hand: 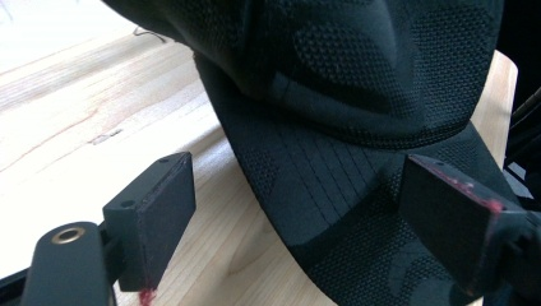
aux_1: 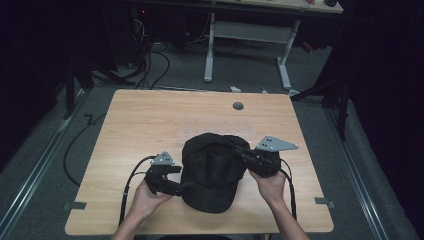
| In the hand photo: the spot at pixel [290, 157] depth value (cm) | 11 |
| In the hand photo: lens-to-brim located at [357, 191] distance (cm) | 11 |
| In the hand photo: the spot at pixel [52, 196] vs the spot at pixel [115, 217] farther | spot at pixel [52, 196] |
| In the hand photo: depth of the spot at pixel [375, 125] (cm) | 11 |
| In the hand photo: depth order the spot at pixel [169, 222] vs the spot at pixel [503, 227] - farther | spot at pixel [169, 222] |
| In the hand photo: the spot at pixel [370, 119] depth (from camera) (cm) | 10 |
